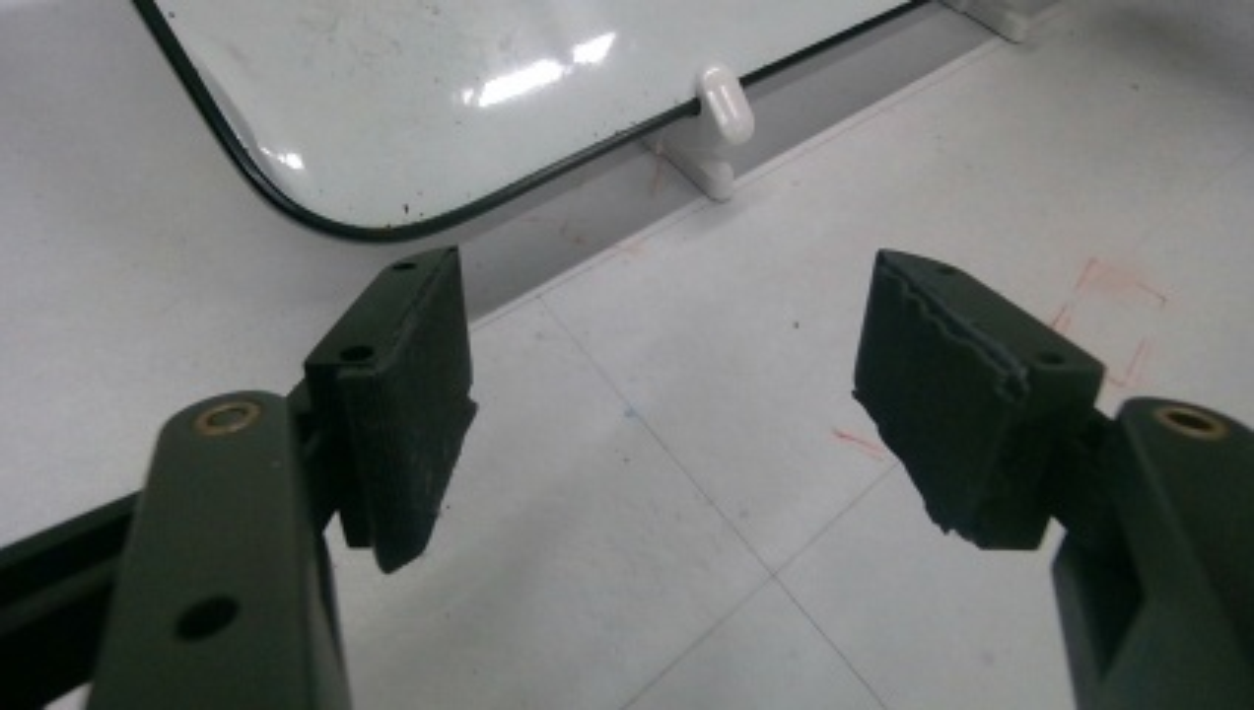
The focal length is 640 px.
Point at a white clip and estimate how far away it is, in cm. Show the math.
Location: (693, 140)
Edge pixels: (686, 177), (744, 91)
Apparent span = sqrt((744 - 686)**2 + (177 - 91)**2) = 104 px
Actual span ~ 3.2 cm
Distance = focal length * actual span / apparent span = 640 * 3.2 / 104 = 19.7 cm
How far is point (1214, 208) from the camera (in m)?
0.223
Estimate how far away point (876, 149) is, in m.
0.223
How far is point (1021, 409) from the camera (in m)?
0.074
